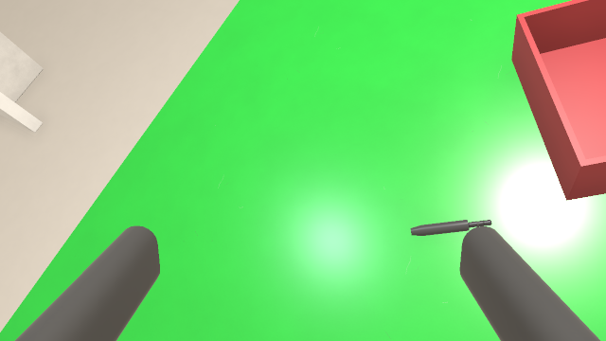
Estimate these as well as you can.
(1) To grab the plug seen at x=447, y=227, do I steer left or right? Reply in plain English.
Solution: With the gripper as reference, the plug seen at x=447, y=227 sits to the right.
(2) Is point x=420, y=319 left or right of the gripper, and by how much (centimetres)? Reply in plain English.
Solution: The TCP must translate sideways to align with point x=420, y=319, by 6.7 centimetres right.
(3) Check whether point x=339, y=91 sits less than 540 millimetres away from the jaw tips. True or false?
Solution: true
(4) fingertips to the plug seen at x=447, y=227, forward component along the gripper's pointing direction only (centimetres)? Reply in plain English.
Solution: The fingertips would draw level with the plug seen at x=447, y=227 after a forward move of 15.1 centimetres.
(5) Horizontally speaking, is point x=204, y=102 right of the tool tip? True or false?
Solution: false
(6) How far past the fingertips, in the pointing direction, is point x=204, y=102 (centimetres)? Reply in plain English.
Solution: The approach depth from the fingertips to point x=204, y=102 is about 29.3 centimetres.
